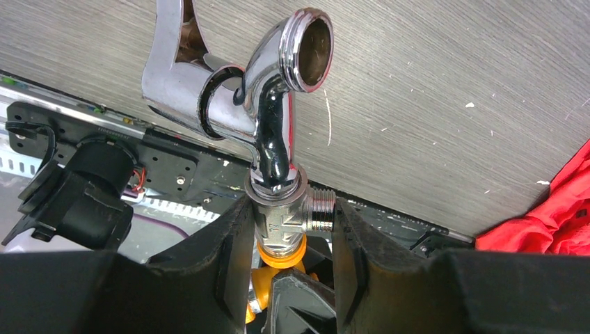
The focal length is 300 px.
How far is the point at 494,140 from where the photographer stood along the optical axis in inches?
16.03

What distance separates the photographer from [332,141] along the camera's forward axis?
1.268 ft

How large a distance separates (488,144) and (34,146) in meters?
0.571

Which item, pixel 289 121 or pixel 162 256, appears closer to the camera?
pixel 162 256

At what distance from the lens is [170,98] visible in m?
0.107

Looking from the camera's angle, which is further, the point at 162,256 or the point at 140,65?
the point at 140,65

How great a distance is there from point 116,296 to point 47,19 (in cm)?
34.2

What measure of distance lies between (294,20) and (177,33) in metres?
0.048

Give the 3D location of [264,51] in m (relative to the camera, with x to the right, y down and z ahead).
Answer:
(-0.009, -0.036, 0.092)

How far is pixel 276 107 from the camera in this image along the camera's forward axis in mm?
98

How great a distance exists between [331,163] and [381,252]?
33.4 centimetres

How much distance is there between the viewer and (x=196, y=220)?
1.521 ft

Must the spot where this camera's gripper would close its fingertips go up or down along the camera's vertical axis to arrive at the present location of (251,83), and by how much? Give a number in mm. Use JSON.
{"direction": "up", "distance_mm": 45}

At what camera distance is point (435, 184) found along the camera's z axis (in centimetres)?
45.6

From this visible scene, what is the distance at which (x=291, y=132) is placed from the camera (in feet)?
0.354

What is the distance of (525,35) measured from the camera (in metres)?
0.313

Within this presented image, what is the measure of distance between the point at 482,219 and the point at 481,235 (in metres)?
0.050

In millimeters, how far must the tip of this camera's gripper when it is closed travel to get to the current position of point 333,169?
276

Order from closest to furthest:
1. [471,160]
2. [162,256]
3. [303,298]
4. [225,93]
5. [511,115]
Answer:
[162,256], [225,93], [303,298], [511,115], [471,160]

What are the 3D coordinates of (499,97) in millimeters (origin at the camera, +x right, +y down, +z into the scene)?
(248, -87, 361)

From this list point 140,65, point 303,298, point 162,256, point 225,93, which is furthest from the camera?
point 140,65

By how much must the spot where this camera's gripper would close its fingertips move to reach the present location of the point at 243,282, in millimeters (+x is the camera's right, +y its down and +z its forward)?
(-16, 23, -41)

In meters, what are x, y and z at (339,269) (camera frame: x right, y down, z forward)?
(0.015, 0.034, 0.103)

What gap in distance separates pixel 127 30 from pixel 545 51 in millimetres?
435

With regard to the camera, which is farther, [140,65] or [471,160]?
[471,160]

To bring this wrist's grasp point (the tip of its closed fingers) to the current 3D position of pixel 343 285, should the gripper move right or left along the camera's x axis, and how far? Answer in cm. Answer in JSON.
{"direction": "right", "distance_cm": 1.8}

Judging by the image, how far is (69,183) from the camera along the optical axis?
0.258 meters
